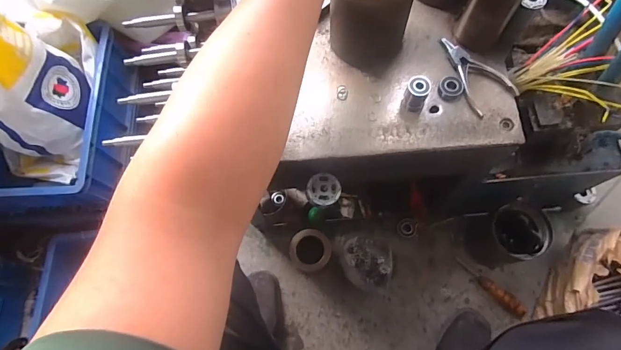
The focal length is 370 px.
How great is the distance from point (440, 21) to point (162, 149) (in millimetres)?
529

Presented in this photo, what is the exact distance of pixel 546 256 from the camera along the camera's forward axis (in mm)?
900

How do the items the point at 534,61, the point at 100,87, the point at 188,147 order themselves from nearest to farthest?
the point at 188,147 < the point at 534,61 < the point at 100,87

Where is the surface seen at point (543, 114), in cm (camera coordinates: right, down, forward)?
(39.3, -10.1, 62.7)

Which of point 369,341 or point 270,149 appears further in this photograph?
point 369,341

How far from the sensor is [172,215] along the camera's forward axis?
0.217 metres

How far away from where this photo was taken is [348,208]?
926 mm

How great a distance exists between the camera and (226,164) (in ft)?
0.785

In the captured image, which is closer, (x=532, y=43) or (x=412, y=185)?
(x=532, y=43)

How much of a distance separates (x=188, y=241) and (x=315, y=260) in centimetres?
59.0

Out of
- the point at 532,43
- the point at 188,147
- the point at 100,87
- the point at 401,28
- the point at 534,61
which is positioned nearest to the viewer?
the point at 188,147

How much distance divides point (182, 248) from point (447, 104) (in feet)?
1.487

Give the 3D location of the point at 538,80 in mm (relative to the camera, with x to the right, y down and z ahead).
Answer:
(385, -160, 628)

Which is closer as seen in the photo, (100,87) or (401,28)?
(401,28)

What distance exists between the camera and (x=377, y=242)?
909 millimetres

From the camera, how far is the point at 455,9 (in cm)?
59.4

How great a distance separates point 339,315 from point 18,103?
2.551 feet

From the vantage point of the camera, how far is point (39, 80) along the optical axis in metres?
0.709

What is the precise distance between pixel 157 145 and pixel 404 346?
777 millimetres

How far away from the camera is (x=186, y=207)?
8.72 inches

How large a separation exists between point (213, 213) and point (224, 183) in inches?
0.80

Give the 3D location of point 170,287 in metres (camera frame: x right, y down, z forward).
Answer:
(-0.078, 0.063, 0.208)

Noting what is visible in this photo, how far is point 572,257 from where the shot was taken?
0.789 m
